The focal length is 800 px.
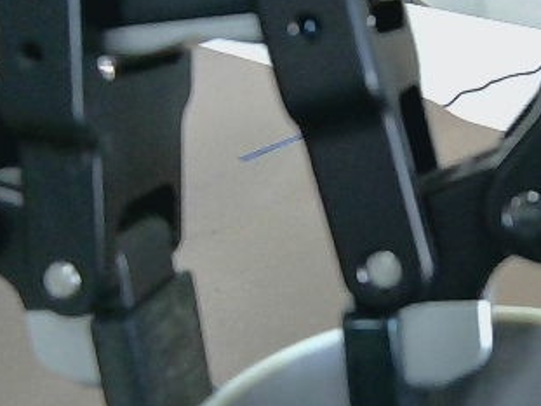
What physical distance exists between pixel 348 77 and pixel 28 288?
59mm

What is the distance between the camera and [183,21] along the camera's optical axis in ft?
0.35

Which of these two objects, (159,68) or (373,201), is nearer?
(373,201)

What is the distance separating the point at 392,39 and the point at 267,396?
61 mm

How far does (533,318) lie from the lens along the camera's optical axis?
135mm

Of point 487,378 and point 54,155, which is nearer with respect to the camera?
point 54,155

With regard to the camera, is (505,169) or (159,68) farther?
(159,68)

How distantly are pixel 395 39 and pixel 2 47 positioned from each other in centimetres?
5.0

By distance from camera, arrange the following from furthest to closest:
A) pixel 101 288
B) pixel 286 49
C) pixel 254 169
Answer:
1. pixel 254 169
2. pixel 101 288
3. pixel 286 49

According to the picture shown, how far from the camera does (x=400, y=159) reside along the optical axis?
99 millimetres

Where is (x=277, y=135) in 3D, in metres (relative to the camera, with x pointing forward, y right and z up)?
(0.722, 0.007, 0.060)

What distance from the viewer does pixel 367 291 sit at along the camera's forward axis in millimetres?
105

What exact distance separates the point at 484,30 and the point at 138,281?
4.387ft

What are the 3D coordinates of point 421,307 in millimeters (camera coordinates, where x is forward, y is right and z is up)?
(105, 20, -14)

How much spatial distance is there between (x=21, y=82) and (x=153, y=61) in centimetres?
1.9

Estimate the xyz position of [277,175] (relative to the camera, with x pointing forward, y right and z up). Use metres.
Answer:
(0.646, 0.006, 0.022)

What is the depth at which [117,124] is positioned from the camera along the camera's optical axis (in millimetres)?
113

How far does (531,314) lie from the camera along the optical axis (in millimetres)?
135

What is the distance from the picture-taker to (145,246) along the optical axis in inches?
4.88

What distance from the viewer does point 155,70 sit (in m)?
0.12

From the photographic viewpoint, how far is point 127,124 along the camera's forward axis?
0.382 ft

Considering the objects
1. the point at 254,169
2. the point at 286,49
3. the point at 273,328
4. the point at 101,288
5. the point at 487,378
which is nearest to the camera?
the point at 286,49
